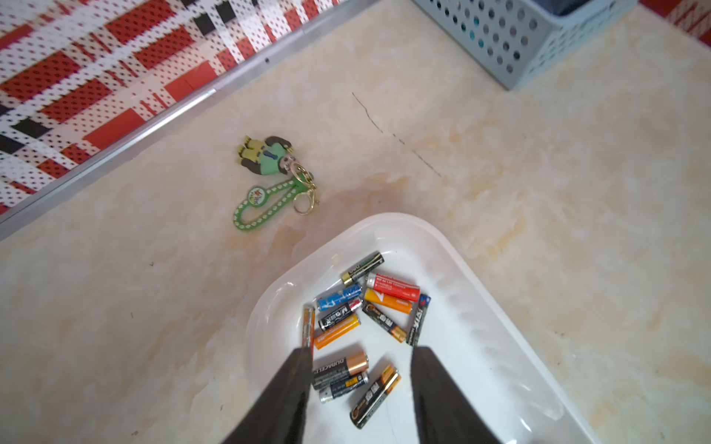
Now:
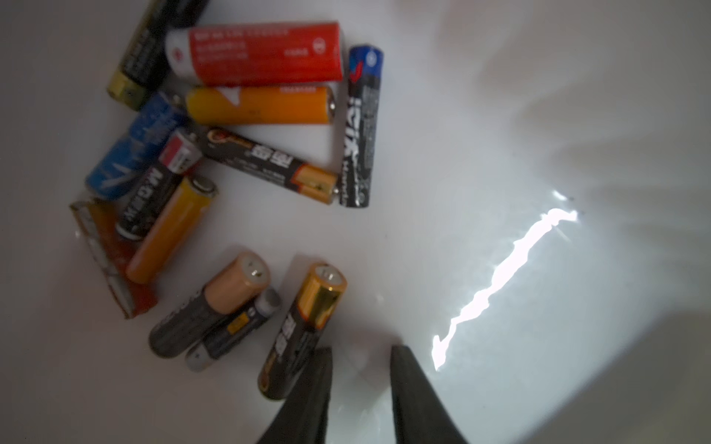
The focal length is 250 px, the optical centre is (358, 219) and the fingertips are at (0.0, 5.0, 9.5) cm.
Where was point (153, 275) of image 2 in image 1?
[325, 348]
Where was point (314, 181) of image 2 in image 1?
[399, 333]
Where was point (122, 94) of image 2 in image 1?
[344, 279]
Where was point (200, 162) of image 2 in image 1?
[360, 311]
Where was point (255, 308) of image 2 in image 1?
[361, 376]
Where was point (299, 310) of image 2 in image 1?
[382, 381]
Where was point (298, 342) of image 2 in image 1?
[378, 396]
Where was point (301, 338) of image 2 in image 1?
[379, 395]
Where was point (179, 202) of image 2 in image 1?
[348, 322]
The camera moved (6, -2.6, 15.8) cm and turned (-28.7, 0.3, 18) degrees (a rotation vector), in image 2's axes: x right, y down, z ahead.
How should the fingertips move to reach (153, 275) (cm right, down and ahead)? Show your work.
Same point in image 1: (325, 348)
Lens distortion: small
With the camera's turn undone = (325, 348) rotated by (28.7, -0.3, -18) degrees = (346, 218)
Parallax in x = 346 − 153 = 193 px
Pixels from centre = 346 − 358 = -12 px
Depth = (focal length × move right − pixels from centre × move ahead) ÷ parallax = (250 × 6 − (-12) × 15.8) ÷ 193 = (1500 − (-189.6)) ÷ 193 = 1689.6 ÷ 193 = 8.8 cm
Right of the camera ≈ -7.2 cm
Down from the camera ≈ 1.8 cm
Offset = (right, down, depth) − fingertips = (-7.2, 1.8, 8.8) − (0.0, 5.0, 9.5) = (-7.2, -3.2, -0.7) cm
Between the fingers? no
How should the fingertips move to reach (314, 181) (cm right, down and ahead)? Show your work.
Same point in image 1: (399, 333)
Lens distortion: small
With the camera's turn undone = (399, 333) rotated by (28.7, -0.3, -18) degrees = (406, 186)
Parallax in x = 406 − 314 = 92 px
Pixels from centre = 406 − 358 = 48 px
Depth = (focal length × move right − pixels from centre × move ahead) ÷ parallax = (250 × 6 − 48 × 15.8) ÷ 92 = (1500 − 758.4) ÷ 92 = 741.6 ÷ 92 = 8.1 cm
Right of the camera = (x − centre x) × depth ÷ focal length = (314 − 358) × 8.1 ÷ 250 = -1.4 cm
Down from the camera = (y − centre y) × depth ÷ focal length = (181 − 219) × 8.1 ÷ 250 = -1.2 cm
Offset = (right, down, depth) − fingertips = (-1.4, -1.2, 8.1) − (0.0, 5.0, 9.5) = (-1.4, -6.2, -1.4) cm
Between the fingers? no
